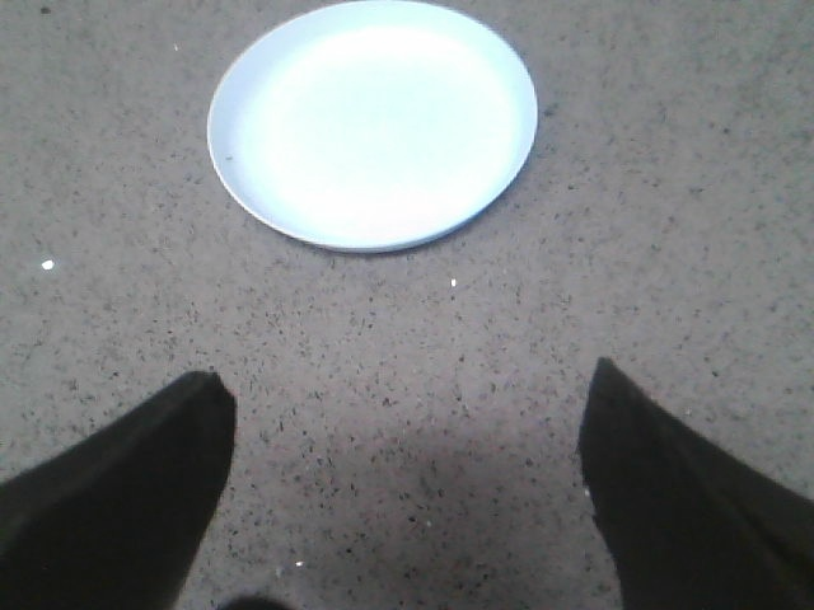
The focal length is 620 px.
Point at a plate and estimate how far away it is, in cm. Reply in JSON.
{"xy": [374, 121], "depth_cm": 37.4}
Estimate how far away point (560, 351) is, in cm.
29.5
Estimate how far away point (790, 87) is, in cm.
36.4
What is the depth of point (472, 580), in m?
0.251
